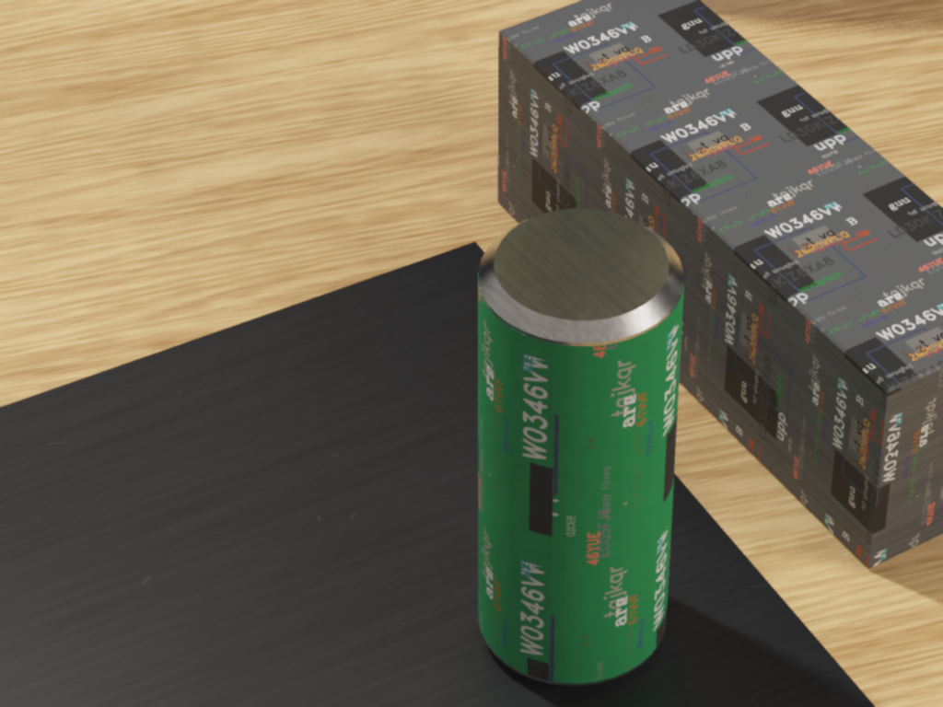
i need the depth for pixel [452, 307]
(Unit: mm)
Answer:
1041 mm.
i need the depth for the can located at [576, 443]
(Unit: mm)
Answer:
853 mm.
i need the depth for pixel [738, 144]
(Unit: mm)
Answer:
990 mm.
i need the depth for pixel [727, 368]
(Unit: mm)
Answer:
984 mm.
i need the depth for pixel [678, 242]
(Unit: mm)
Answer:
982 mm.
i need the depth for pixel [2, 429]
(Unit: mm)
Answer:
999 mm.
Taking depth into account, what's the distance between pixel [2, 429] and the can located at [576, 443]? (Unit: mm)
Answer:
223 mm.
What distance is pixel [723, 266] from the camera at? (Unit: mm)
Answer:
963 mm.
